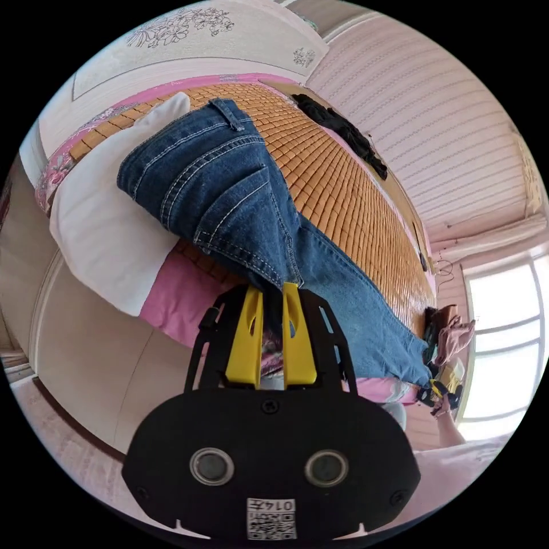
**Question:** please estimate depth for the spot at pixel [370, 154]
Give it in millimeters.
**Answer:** Maybe 724 millimeters.

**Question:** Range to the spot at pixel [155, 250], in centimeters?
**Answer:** Looks like 16.3 centimeters.

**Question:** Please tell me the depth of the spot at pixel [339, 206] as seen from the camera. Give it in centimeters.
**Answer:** Roughly 41.1 centimeters.

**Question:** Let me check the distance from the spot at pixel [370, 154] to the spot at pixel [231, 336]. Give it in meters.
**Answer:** roughly 1.201 meters

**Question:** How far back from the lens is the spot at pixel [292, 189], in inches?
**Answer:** Approximately 12.8 inches.

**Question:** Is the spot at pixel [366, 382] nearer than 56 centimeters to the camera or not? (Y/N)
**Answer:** Y

